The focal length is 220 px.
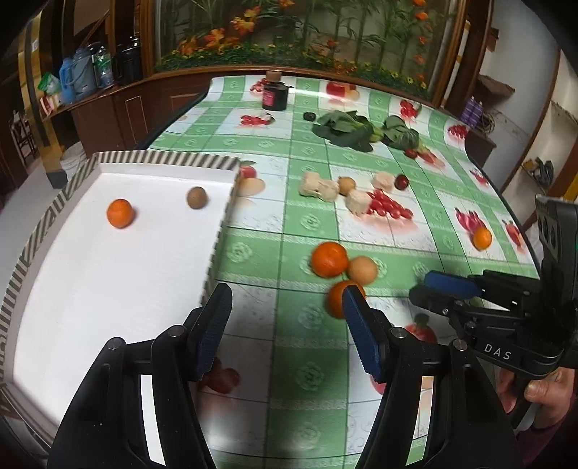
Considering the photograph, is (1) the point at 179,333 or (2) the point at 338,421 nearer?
(1) the point at 179,333

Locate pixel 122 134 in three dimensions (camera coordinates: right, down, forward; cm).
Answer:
(-102.9, -64.0, 100.3)

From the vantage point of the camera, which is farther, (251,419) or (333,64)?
(333,64)

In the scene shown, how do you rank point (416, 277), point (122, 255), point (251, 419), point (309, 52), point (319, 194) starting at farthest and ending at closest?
point (309, 52) > point (319, 194) > point (416, 277) > point (122, 255) > point (251, 419)

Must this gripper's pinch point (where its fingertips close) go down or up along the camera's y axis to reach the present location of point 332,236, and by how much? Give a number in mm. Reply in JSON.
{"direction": "up", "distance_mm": 34}

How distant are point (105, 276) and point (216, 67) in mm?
1220

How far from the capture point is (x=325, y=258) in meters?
0.181

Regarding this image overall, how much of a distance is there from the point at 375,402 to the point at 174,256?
0.699 ft

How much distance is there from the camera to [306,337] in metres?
0.159

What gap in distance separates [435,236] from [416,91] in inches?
53.33

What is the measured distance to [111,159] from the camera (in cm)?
22.2

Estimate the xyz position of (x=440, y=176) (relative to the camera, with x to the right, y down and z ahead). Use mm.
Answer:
(314, -122, 361)

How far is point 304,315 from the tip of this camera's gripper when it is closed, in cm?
5.2

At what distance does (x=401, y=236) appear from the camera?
24.0cm

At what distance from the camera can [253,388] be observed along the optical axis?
0.429 ft

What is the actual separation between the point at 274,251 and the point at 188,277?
82 millimetres

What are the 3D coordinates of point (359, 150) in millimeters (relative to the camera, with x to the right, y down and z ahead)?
(128, -149, 355)

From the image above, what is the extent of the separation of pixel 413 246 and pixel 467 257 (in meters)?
0.104

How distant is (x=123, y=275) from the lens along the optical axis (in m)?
0.162

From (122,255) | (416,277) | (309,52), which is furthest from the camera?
(309,52)

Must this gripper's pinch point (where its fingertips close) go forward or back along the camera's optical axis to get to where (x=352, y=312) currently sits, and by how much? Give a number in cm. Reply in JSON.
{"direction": "back", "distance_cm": 3.2}

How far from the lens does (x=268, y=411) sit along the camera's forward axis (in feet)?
0.396

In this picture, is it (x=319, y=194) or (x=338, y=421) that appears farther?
(x=319, y=194)

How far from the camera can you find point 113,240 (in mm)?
180

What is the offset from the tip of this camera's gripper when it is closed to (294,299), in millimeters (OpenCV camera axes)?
(7, 18, 49)

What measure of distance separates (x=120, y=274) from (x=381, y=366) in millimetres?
211

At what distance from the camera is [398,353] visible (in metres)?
0.063
